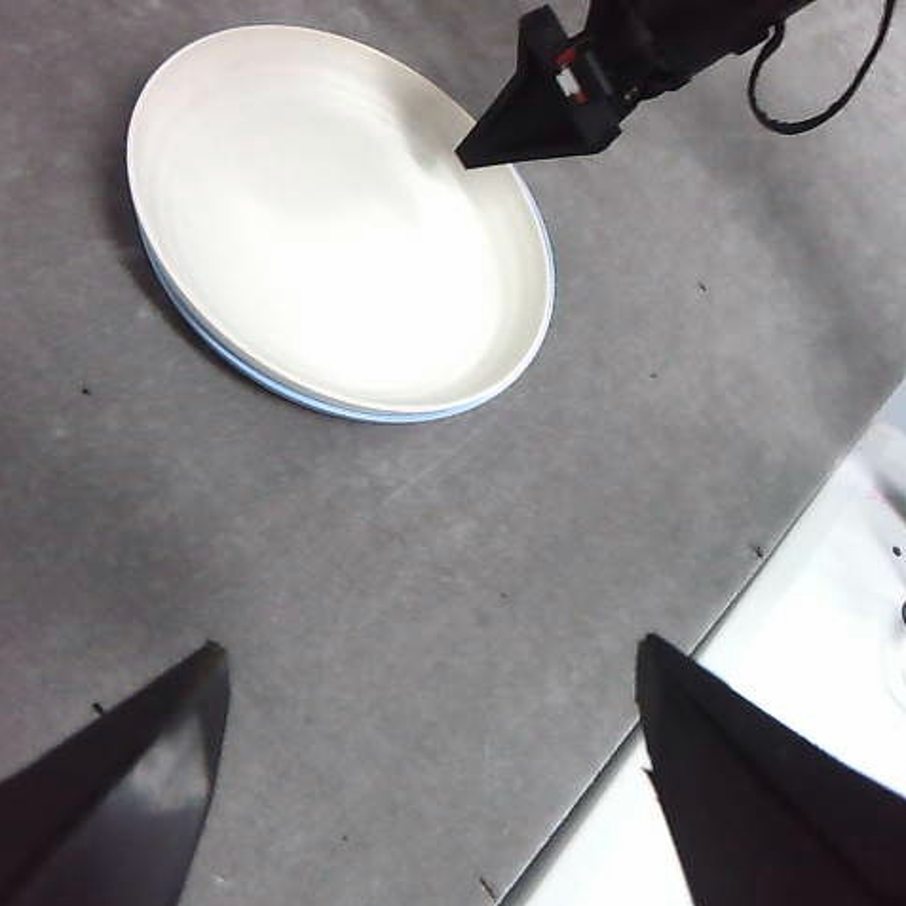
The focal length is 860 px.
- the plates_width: 21 centimetres.
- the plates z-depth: 42 centimetres.
